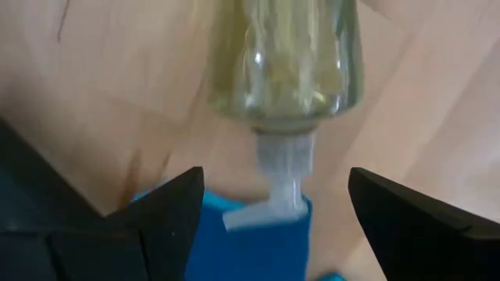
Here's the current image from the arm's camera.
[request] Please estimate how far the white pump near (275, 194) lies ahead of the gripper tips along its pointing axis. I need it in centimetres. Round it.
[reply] 3
